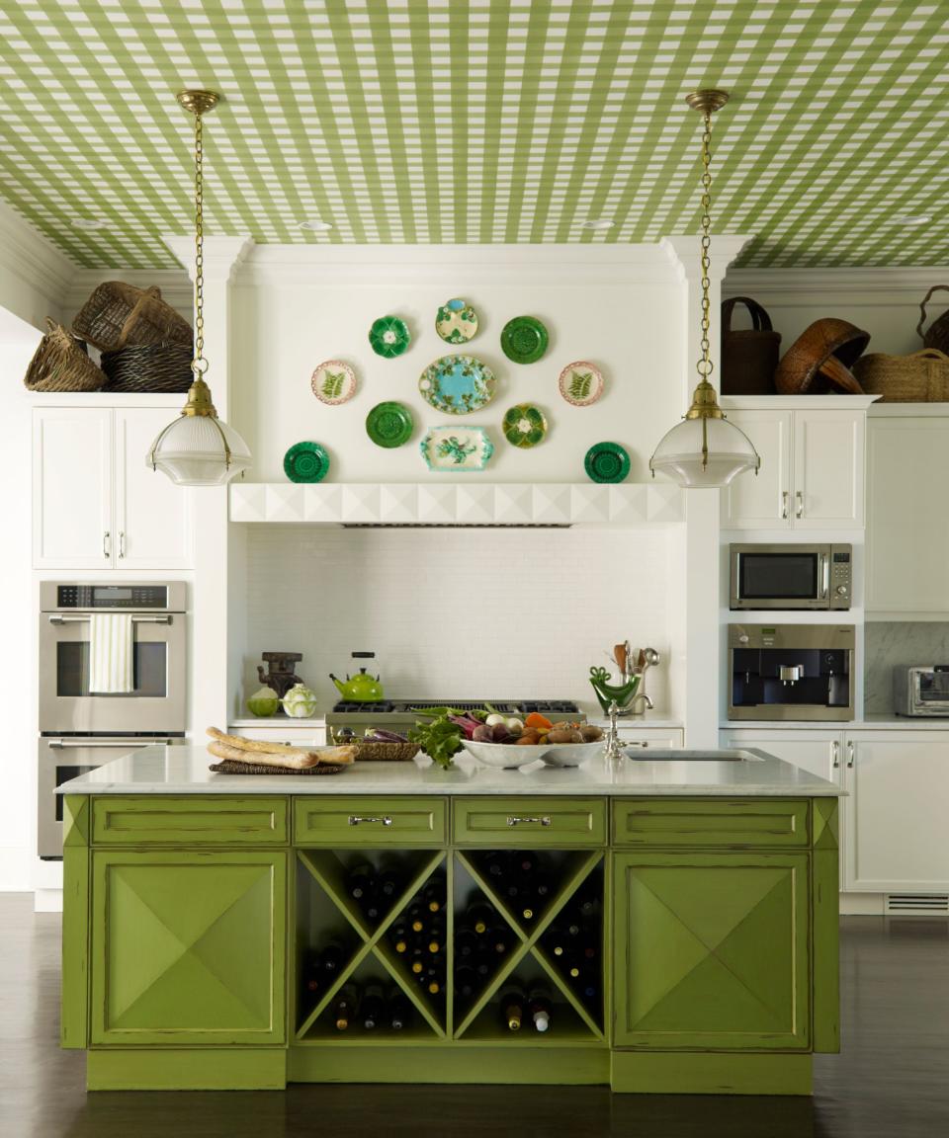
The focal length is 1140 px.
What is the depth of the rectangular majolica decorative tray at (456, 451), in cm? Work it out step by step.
Opposite edges: (419, 449), (494, 449)
True size ≈ 37.4 cm
Size in pixels = 494 − 419 = 75 px
Depth = focal length × true size ÷ size in pixels = 1140 × 37.4 ÷ 75 = 568.5 cm
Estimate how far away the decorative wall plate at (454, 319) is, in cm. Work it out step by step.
Opposite edges: (457, 298), (457, 345)
True size ≈ 23.6 cm
Size in pixels = 345 − 298 = 47 px
Depth = focal length × true size ÷ size in pixels = 1140 × 23.6 ÷ 47 = 572.4 cm
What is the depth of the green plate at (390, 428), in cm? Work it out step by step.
Opposite edges: (365, 425), (415, 425)
True size ≈ 25.3 cm
Size in pixels = 415 − 365 = 50 px
Depth = focal length × true size ÷ size in pixels = 1140 × 25.3 ÷ 50 = 576.8 cm
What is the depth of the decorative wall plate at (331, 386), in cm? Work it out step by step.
Opposite edges: (310, 383), (358, 383)
True size ≈ 24.2 cm
Size in pixels = 358 − 310 = 48 px
Depth = focal length × true size ÷ size in pixels = 1140 × 24.2 ÷ 48 = 574.8 cm
